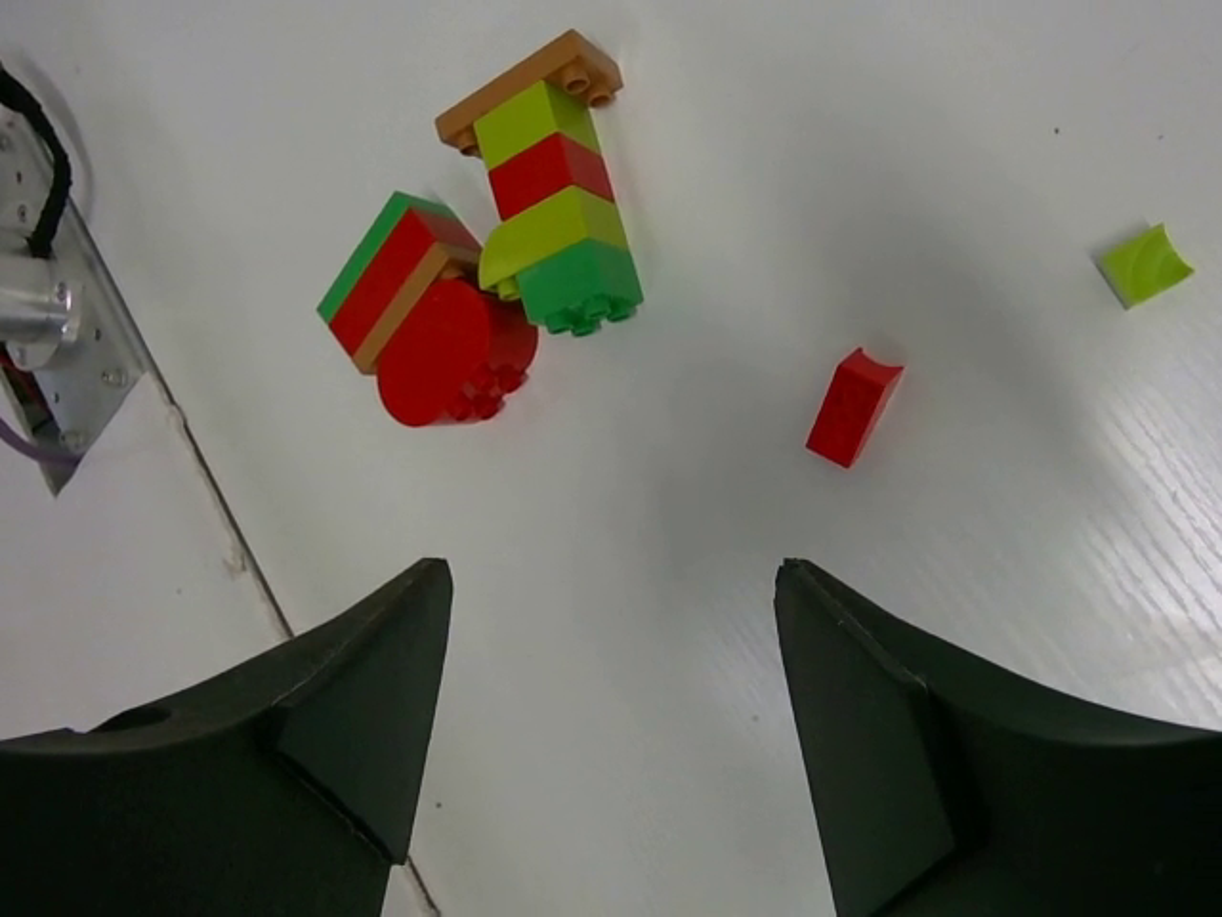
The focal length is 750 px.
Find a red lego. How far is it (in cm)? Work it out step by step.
Location: (863, 383)
Edges: (825, 457), (873, 361)
Size in pixels = √((873 − 825)² + (457 − 361)²) = 107 px
True size ≈ 3.3 cm
Distance = focal length × true size / size in pixels = 750 × 3.3 / 107 = 23.1 cm
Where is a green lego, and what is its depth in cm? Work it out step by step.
Location: (1142, 266)
Edges: (1129, 239), (1160, 294)
Size in pixels = √((1160 − 1129)² + (294 − 239)²) = 63 px
True size ≈ 1.7 cm
Distance = focal length × true size / size in pixels = 750 × 1.7 / 63 = 20.2 cm
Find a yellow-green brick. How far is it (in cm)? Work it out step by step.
Location: (569, 218)
Edges: (479, 270), (615, 210)
Size in pixels = √((615 − 479)² + (270 − 210)²) = 149 px
True size ≈ 5.3 cm
Distance = focal length × true size / size in pixels = 750 × 5.3 / 149 = 26.7 cm
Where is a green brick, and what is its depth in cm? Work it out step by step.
Location: (541, 113)
Edges: (476, 131), (588, 114)
Size in pixels = √((588 − 476)² + (131 − 114)²) = 113 px
True size ≈ 4.0 cm
Distance = focal length × true size / size in pixels = 750 × 4.0 / 113 = 26.5 cm
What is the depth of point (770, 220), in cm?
25.3
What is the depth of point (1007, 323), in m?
0.223
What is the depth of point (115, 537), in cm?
44.0
